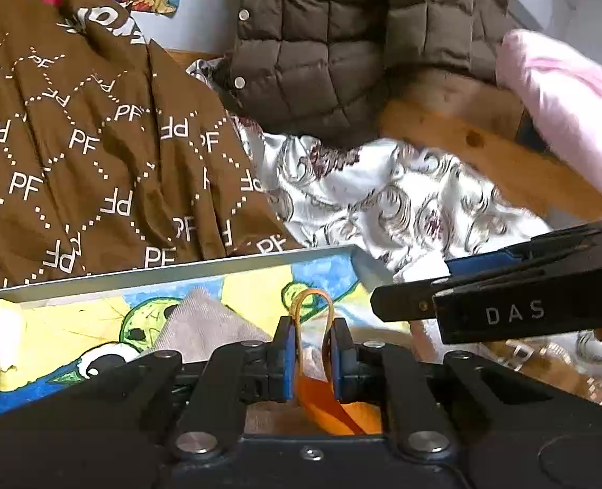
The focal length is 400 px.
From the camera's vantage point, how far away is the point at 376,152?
55.3cm

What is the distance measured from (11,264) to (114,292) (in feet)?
0.342

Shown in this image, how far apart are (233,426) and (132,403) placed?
0.072ft

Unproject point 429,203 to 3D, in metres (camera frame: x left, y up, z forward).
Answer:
(-0.158, 0.050, 0.471)

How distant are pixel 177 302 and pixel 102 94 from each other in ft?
0.825

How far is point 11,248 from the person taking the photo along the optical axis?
0.281 m

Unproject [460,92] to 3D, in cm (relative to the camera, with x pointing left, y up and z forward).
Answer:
(-24.7, 23.6, 54.9)

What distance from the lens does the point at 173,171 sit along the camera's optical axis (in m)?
0.389

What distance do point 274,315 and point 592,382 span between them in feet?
0.921

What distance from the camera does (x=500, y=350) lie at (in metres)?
0.283

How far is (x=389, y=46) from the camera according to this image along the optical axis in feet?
1.736

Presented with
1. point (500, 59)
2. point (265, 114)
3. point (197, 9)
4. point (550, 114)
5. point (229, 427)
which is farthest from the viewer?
point (197, 9)

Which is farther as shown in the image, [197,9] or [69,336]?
[197,9]

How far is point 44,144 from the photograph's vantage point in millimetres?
321

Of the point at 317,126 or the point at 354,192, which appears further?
the point at 317,126

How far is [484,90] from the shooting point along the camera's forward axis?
1.712ft

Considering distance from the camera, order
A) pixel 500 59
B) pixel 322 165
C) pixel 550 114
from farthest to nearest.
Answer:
pixel 322 165
pixel 500 59
pixel 550 114

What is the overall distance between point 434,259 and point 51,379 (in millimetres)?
422

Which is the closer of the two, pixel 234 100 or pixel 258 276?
pixel 258 276

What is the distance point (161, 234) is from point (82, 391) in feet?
1.075

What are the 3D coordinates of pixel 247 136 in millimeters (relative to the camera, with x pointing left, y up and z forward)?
(79, 157, 559)

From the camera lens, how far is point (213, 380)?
0.084 metres

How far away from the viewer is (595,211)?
38.9 cm
